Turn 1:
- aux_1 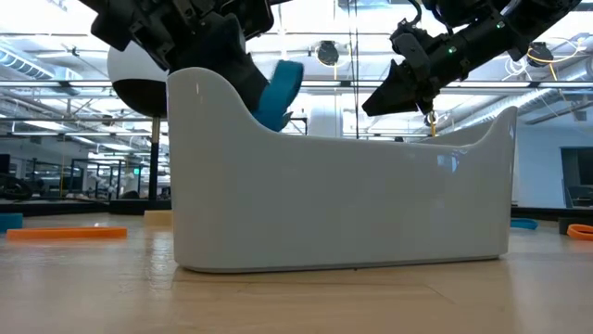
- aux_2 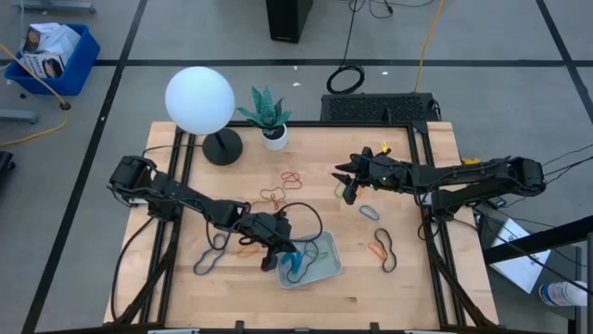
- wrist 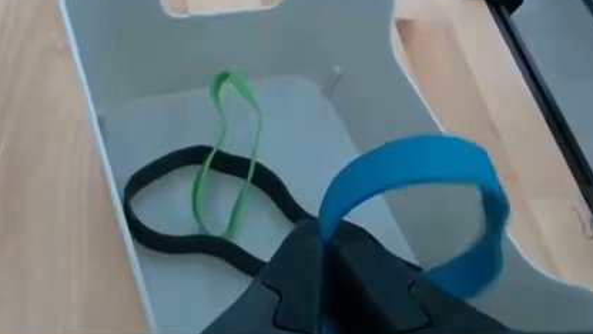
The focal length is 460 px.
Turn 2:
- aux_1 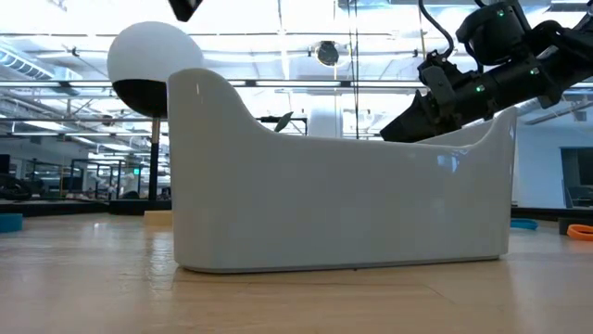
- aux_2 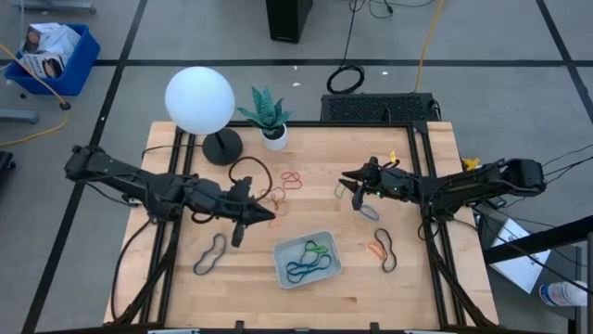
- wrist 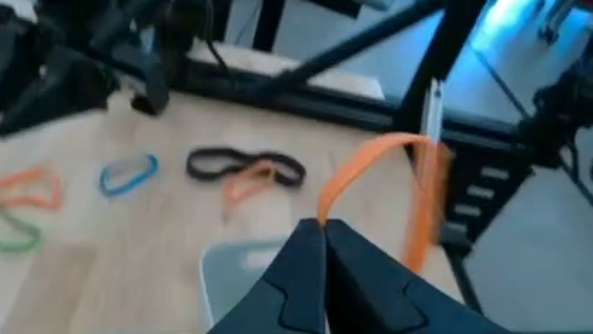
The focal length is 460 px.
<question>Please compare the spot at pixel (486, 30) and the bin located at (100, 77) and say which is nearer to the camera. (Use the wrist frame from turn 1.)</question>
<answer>the bin located at (100, 77)</answer>
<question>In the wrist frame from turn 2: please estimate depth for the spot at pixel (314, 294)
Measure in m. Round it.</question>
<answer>about 0.07 m</answer>
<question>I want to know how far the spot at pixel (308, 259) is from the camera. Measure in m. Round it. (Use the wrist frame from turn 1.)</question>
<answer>about 0.08 m</answer>
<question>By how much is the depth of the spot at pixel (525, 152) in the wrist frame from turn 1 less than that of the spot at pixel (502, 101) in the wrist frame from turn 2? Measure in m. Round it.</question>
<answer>2.47 m</answer>
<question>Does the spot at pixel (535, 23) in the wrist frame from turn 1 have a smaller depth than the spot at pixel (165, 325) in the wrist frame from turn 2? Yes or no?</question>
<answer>no</answer>
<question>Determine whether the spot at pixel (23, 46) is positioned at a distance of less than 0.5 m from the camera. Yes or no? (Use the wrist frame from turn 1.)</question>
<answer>yes</answer>
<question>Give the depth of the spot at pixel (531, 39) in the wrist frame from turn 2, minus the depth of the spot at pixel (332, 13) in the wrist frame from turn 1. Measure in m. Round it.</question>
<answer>3.69 m</answer>
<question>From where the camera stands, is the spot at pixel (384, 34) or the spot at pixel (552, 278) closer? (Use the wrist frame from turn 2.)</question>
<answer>the spot at pixel (384, 34)</answer>
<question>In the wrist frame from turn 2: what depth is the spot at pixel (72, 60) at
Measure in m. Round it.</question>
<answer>about 0.32 m</answer>
